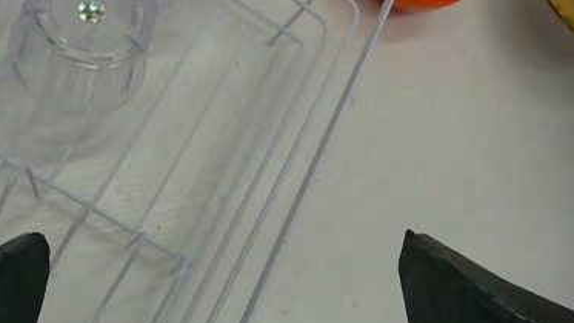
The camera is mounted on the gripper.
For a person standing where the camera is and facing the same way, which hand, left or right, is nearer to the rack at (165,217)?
left
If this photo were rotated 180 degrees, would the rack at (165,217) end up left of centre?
no
